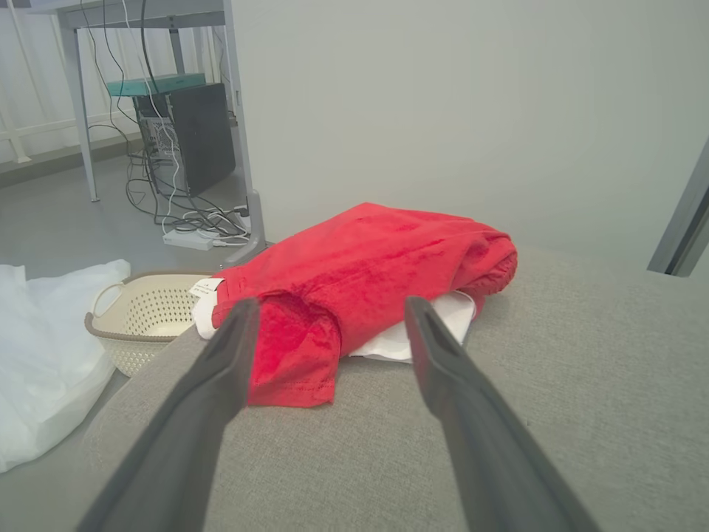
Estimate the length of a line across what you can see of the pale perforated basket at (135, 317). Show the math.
Physical size: about 25.0 cm
Edge pixels: (103, 344), (191, 273)
Apparent size = sqrt((191 - 103)^2 + (344 - 273)^2) = 113 px
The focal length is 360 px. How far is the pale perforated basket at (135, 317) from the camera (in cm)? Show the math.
Distance from the camera = focal length * physical size / apparent size = 360 * 25.0 / 113 = 79.6 cm
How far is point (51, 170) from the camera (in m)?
2.098
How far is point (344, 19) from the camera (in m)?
0.711
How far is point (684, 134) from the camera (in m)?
0.547
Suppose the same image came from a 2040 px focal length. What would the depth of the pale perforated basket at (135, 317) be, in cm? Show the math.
Distance from the camera = focal length * physical size / apparent size = 2040 * 25.0 / 113 = 451.3 cm
